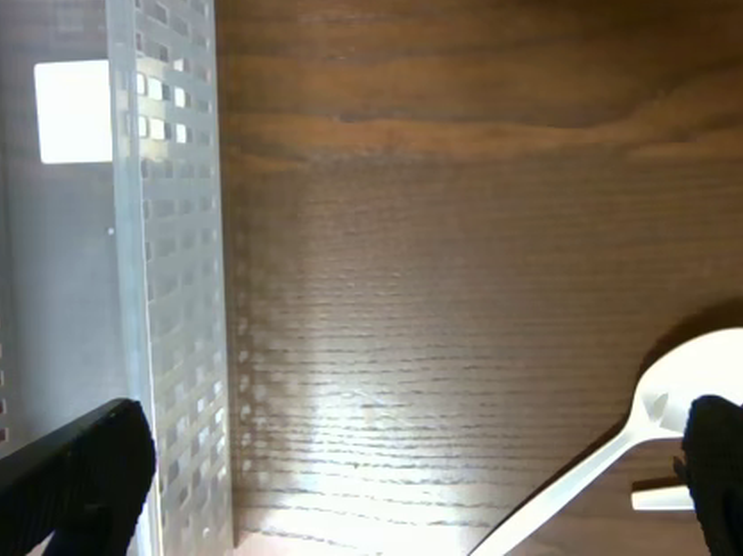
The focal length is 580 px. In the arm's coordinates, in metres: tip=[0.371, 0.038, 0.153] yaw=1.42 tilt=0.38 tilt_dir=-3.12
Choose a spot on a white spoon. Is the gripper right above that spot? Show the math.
White spoon: pixel (718, 366)
Going straight down, the gripper lands at: (432, 291)
Gap right in the image ≈ 0.121 m
Gap up in the image ≈ -0.028 m
Image right, in the arm's axes = (cos(yaw), sin(yaw)) = (cos(1.42), sin(1.42)) = (0.150, 0.989)
Image up, in the arm's axes = (-sin(yaw), cos(yaw)) = (-0.989, 0.150)
Move = gap right × image right + gap up × image up = 0.121 × (0.150, 0.989) + (-0.028) × (-0.989, 0.150) = (0.046, 0.115) m
New position = tip + move = (0.371, 0.038) + (0.046, 0.115) = (0.417, 0.153) m
Distance to move = √(0.046² + 0.115²) = 0.124 m
Lined up (within 0.02 m)? 0.124 ≥ 0.02, so no
